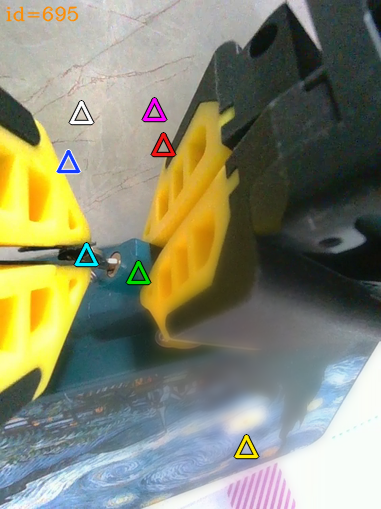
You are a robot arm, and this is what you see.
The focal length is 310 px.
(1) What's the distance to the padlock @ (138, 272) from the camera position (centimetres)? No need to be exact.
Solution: 10 cm
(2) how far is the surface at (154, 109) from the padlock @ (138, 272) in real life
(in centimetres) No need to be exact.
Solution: 7 cm
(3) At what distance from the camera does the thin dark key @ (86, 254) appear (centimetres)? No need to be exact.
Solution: 9 cm
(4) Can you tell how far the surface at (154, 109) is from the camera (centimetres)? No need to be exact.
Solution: 13 cm
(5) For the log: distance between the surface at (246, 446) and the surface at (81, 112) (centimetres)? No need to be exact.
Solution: 18 cm
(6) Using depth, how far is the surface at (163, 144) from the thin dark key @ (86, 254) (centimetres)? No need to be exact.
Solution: 7 cm
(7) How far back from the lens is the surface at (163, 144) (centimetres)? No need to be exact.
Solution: 14 cm
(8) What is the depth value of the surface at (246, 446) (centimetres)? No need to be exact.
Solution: 17 cm
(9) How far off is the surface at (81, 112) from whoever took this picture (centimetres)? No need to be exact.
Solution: 12 cm
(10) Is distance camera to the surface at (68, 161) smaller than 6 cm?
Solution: No
